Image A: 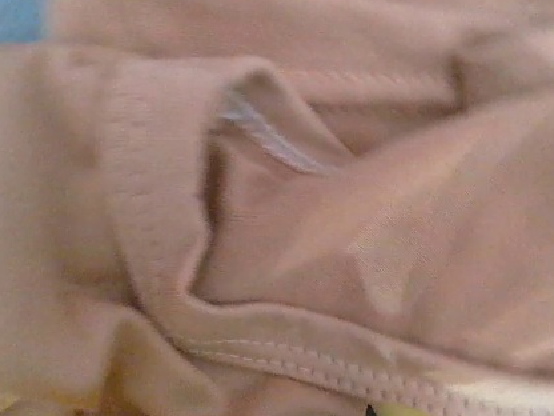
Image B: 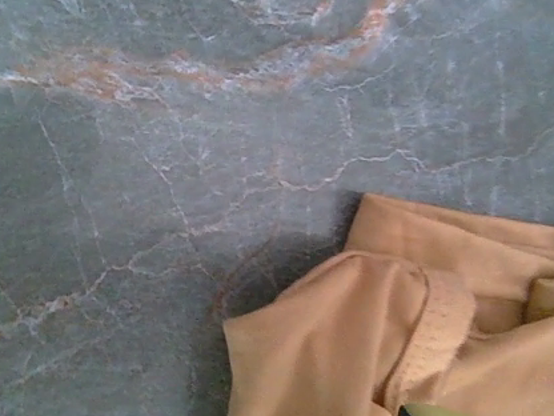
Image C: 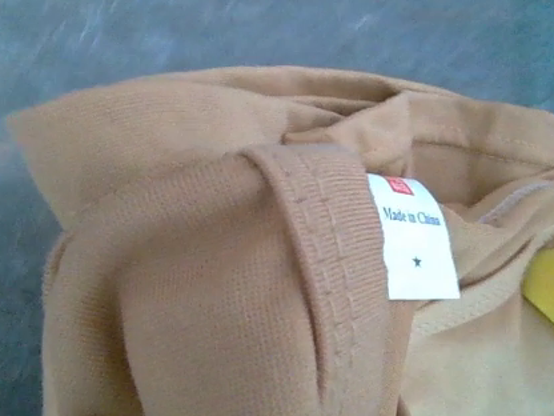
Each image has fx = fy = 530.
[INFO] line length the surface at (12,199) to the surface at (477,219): 14.2 centimetres.
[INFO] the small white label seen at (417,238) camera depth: 12.1 centimetres.
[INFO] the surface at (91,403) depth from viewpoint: 6.7 centimetres.
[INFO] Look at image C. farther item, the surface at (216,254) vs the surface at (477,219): The surface at (477,219).
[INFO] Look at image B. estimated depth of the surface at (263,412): 12.1 centimetres.
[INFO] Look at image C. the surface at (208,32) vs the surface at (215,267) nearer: The surface at (215,267).
